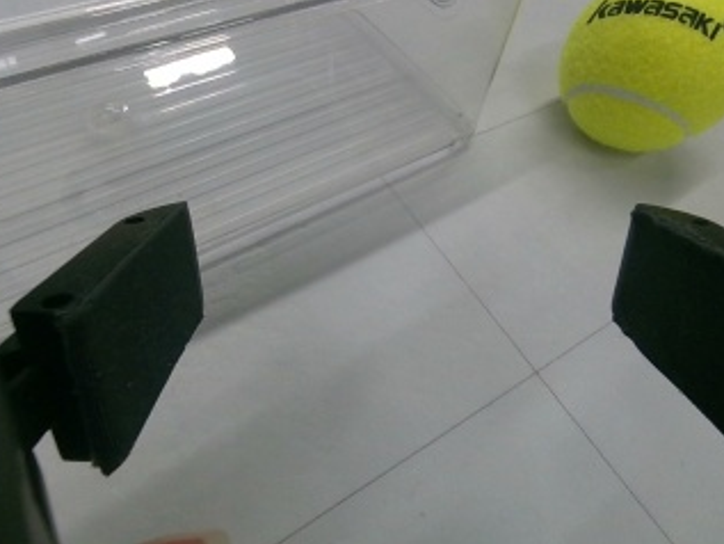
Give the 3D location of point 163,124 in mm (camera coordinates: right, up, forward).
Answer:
(-77, 57, 193)

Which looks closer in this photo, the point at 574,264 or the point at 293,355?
the point at 293,355

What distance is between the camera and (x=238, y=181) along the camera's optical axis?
18.0 cm

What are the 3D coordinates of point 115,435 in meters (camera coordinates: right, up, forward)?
(-0.035, -0.023, 0.070)

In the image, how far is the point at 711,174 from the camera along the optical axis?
20.3cm

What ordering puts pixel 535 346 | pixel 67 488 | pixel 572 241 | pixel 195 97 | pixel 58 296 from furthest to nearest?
pixel 195 97, pixel 572 241, pixel 535 346, pixel 67 488, pixel 58 296

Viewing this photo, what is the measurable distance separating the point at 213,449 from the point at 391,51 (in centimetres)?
18.2

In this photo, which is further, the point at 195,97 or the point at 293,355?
the point at 195,97

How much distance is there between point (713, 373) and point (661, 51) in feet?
0.435

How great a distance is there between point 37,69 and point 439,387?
204 mm

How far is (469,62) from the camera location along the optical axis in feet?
0.731

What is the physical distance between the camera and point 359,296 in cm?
15.8

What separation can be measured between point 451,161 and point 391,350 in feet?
0.273

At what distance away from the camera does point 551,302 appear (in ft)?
0.536

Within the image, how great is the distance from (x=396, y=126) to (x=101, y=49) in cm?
13.3

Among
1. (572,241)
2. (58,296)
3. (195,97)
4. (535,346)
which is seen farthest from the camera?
(195,97)

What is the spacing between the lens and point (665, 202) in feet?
0.630

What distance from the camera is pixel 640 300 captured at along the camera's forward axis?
0.088 meters

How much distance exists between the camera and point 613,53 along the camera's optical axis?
16.9 centimetres

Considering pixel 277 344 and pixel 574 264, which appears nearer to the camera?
pixel 277 344

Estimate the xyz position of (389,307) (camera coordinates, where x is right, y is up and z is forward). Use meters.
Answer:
(0.009, -0.011, 0.158)

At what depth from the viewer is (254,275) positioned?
158mm

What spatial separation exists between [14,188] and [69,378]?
0.142m
